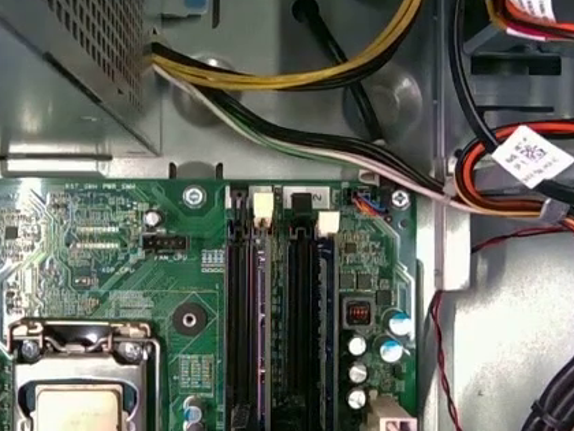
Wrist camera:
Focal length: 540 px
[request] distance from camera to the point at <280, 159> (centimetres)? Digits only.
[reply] 19.9
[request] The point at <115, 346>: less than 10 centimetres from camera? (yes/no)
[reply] No
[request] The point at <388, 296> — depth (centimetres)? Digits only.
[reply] 19.4
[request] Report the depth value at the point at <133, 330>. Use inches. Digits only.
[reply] 7.3
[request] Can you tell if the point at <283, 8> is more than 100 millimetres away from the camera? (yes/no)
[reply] Yes
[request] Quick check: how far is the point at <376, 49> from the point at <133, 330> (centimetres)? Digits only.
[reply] 12.1
